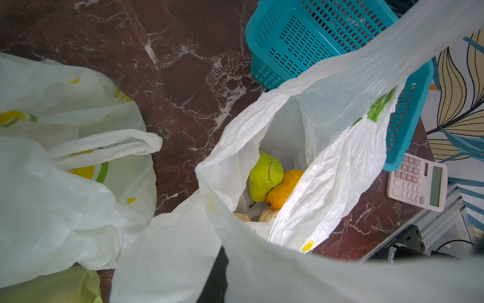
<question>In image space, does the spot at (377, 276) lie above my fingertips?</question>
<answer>No.</answer>
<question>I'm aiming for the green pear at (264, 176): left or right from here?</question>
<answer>Right.</answer>
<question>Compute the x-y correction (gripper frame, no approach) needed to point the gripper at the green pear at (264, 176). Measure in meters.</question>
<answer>Right by 0.040m, down by 0.081m.</answer>
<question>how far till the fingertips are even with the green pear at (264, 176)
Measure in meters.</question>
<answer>0.181m.</answer>
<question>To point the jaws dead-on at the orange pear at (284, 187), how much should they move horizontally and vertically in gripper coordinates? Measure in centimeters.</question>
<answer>Right by 7.5cm, down by 9.9cm.</answer>
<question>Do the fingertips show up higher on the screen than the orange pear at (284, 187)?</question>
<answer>No.</answer>
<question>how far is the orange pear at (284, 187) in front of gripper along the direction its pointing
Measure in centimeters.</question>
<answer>17.5cm.</answer>
